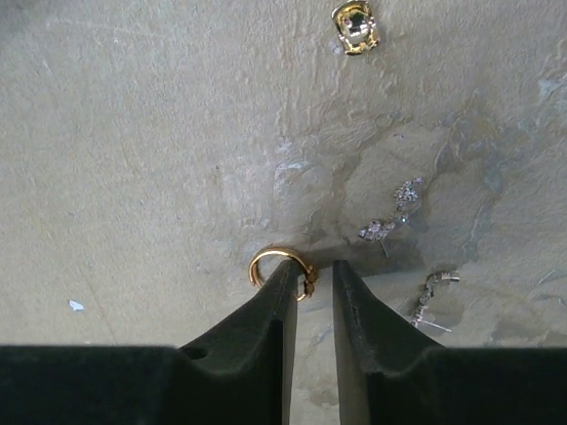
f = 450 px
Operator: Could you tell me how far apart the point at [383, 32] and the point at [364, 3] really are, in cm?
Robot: 0.8 centimetres.
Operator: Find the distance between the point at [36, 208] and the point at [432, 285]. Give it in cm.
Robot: 13.7 centimetres.
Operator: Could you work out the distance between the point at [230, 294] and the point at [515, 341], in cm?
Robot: 10.5 centimetres.
